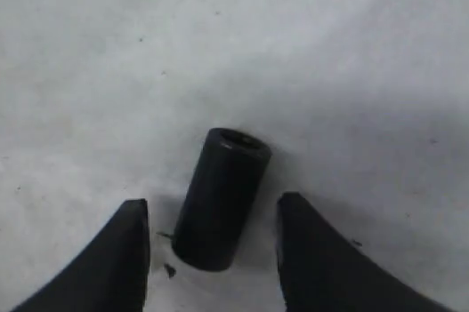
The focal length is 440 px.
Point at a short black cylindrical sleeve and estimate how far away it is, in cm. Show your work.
Pixel: (222, 198)
Opposite edges: (194, 266), (243, 133)
Size in the image = sqrt((243 - 194)**2 + (266 - 133)**2) = 142 px
Physical size ~ 3.8 cm
Depth = focal length * physical size / size in the image = 440 * 3.8 / 142 = 11.8 cm
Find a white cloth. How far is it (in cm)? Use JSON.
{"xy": [188, 6], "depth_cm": 12.5}
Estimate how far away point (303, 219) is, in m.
0.10
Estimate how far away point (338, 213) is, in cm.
12.6
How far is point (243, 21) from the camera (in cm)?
12.4
